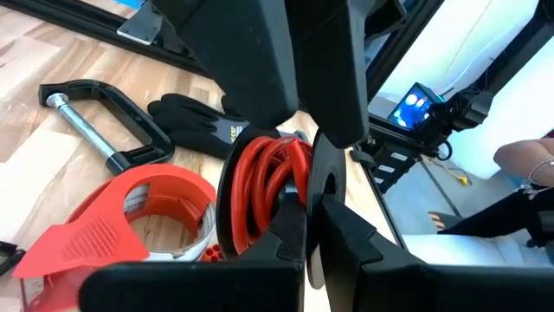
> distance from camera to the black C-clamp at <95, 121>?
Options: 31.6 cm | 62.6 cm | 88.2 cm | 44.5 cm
31.6 cm
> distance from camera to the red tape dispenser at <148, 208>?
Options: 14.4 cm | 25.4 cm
25.4 cm
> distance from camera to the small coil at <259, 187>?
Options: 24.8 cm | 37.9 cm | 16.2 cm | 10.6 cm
10.6 cm
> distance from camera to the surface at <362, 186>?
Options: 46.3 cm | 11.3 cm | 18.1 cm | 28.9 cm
46.3 cm
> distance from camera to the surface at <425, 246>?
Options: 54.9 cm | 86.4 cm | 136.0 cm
54.9 cm
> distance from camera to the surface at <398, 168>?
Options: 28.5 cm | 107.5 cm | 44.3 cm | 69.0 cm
69.0 cm
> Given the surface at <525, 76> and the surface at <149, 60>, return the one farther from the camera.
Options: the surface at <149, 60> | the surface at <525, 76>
the surface at <525, 76>
